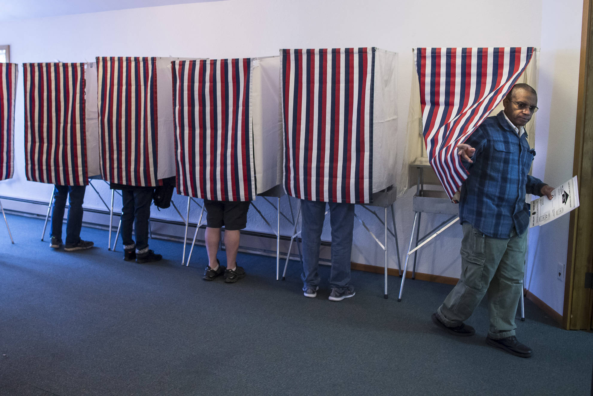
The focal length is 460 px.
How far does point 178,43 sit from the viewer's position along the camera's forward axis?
13.8 feet

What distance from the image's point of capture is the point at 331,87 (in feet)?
9.13

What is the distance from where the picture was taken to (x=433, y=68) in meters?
2.69

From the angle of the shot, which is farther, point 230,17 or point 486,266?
point 230,17

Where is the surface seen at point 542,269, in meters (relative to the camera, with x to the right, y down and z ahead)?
(1.56, 0.45, 2.90)

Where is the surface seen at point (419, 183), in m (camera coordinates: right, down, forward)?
(0.86, -0.11, 3.20)

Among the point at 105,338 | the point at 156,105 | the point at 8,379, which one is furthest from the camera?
the point at 156,105

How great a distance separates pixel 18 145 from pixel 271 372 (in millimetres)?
4811

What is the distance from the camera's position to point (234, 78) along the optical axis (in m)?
2.97

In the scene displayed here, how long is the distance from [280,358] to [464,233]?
114 cm

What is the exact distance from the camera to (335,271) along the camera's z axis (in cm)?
300

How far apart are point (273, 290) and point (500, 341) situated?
4.80ft

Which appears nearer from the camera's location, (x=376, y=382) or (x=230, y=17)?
(x=376, y=382)

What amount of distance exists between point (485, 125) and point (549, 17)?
115 centimetres

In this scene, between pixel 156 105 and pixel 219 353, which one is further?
pixel 156 105

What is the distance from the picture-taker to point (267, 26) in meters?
3.80

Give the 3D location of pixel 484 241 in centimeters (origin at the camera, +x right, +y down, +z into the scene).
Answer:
(93, 22, 225)

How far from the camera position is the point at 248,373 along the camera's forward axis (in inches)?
82.7

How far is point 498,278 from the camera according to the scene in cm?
234

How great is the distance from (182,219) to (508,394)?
3281 millimetres

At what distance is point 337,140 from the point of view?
283 cm

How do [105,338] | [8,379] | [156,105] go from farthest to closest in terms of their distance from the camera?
[156,105] > [105,338] > [8,379]

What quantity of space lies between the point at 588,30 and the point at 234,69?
2019 mm
